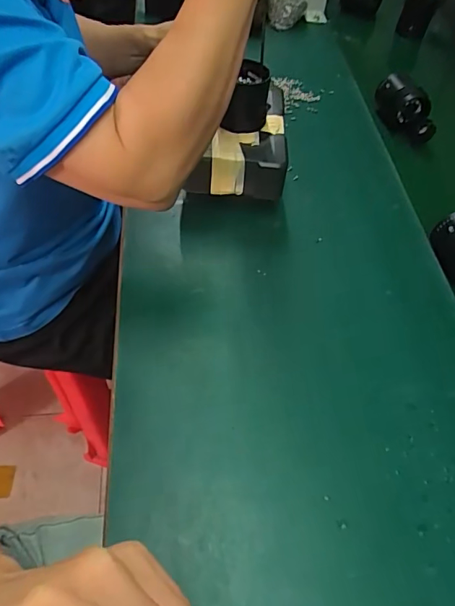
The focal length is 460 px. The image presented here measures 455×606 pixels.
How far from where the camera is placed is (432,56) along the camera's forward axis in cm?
166.4

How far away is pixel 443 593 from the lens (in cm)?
32.8

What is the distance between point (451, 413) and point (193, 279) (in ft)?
0.907

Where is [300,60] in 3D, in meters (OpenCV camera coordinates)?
(0.122, -0.403, 0.769)

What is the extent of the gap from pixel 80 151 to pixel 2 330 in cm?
35.0

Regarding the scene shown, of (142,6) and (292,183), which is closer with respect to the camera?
(292,183)

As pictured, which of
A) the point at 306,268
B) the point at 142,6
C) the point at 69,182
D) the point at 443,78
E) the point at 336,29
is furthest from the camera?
the point at 443,78

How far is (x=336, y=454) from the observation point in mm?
382

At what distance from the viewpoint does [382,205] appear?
0.576 metres

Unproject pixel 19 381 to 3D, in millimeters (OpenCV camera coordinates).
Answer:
(-525, 199, 1170)

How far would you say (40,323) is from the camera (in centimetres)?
63.0

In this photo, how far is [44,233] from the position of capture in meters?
0.573

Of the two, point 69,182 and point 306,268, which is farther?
point 306,268

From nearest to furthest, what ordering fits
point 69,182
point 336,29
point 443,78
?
point 69,182, point 336,29, point 443,78

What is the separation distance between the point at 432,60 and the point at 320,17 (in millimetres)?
1014

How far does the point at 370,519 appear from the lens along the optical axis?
355mm

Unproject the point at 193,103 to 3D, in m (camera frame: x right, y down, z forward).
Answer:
(-0.026, -0.157, 0.365)

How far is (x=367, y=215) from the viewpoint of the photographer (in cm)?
56.4

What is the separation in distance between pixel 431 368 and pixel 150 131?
0.329 meters

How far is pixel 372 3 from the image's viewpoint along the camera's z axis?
3.054 feet

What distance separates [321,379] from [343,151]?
357 mm

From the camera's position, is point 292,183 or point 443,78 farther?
point 443,78

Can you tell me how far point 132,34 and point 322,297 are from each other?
454mm
